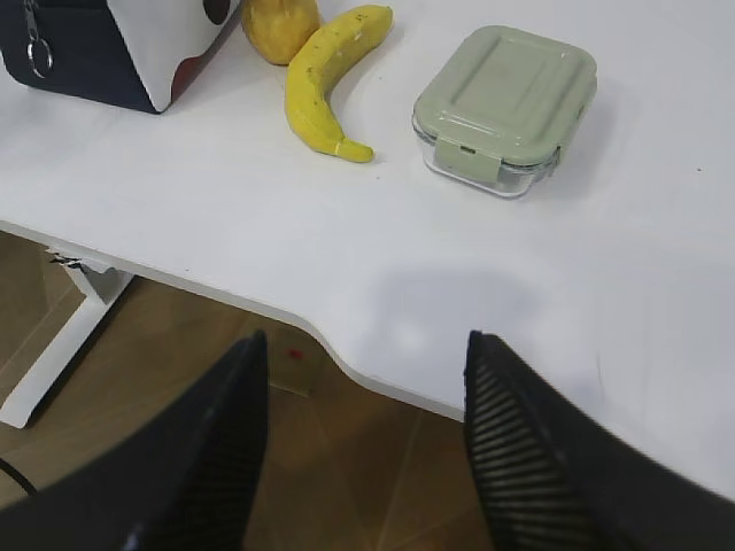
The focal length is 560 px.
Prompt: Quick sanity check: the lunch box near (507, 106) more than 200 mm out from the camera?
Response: yes

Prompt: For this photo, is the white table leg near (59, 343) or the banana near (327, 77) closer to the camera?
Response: the banana

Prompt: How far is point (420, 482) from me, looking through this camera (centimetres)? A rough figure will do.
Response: 109 cm

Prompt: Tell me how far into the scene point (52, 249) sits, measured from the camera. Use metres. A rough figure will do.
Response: 0.40 m

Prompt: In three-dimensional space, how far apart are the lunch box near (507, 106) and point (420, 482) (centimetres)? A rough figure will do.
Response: 89 cm

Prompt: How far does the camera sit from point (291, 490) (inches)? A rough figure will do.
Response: 43 in

